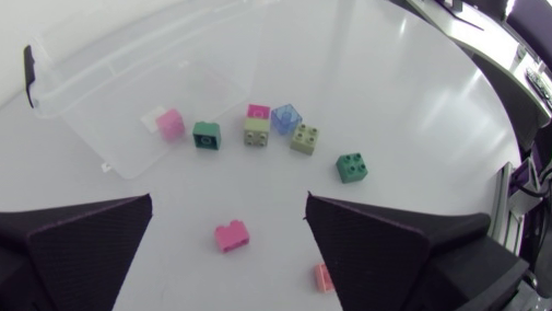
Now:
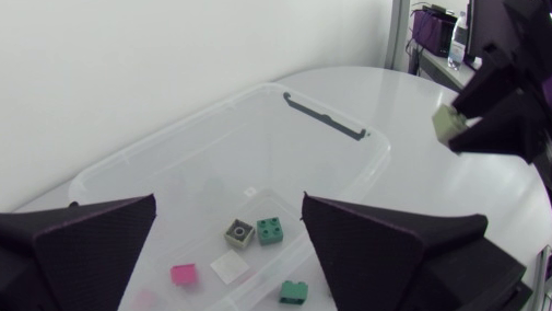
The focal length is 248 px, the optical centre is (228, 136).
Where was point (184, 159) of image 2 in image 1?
[117, 21]
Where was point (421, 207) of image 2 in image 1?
[351, 85]
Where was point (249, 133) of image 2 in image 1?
[175, 5]
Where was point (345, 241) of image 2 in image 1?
on the gripper
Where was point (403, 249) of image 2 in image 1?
on the gripper
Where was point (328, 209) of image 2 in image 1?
on the gripper
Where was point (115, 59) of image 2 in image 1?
out of view
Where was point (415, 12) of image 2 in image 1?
out of view
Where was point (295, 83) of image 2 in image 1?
out of view
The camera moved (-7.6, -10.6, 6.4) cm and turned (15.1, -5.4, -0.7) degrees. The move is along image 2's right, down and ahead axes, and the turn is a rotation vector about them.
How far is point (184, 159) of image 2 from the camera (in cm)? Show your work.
Match in image 1: (117, 21)
Lens distortion: too large to triangulate
Estimated depth ~ 28.5 cm
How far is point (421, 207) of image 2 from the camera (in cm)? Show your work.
Match in image 1: (351, 85)
Lens distortion: too large to triangulate
Estimated depth ~ 31.8 cm
